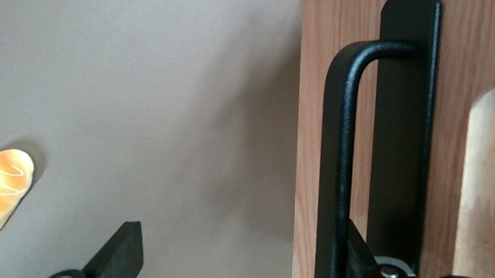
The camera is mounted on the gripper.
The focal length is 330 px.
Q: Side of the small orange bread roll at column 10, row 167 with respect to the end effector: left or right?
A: left
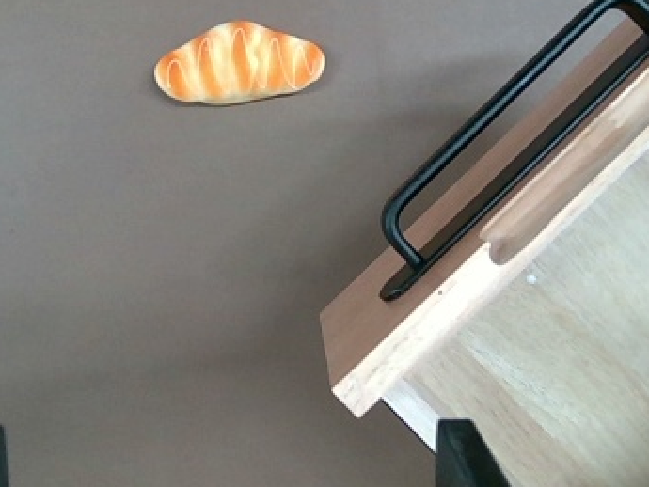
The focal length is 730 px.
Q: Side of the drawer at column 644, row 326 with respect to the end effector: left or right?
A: right
